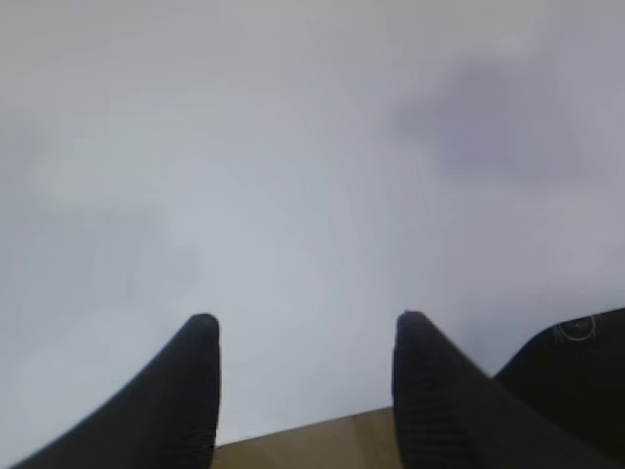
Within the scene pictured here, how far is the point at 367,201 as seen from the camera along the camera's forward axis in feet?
1.14

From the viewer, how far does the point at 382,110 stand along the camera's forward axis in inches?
13.69

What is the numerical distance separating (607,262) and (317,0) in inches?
9.19

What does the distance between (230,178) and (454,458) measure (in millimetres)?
289

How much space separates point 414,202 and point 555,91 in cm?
10.5

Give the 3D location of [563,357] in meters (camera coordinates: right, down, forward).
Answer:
(0.142, 0.070, 0.335)

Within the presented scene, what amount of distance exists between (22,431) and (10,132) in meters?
0.19

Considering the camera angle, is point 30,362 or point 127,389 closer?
point 127,389

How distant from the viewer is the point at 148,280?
0.36 metres

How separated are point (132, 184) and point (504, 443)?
32.3 cm

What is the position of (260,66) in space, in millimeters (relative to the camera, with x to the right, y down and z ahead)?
(-33, -107, 356)

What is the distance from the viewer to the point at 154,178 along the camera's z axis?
35.9 centimetres

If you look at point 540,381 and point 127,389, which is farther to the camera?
point 540,381

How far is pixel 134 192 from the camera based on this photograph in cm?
36.0

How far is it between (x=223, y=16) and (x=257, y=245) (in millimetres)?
149

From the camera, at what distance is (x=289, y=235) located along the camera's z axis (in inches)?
13.80

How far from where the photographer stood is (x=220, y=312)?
0.35 m

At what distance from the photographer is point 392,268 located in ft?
1.13

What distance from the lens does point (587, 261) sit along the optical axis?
1.100 feet

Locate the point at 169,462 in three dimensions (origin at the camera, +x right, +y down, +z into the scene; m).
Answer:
(-0.020, 0.032, 0.082)
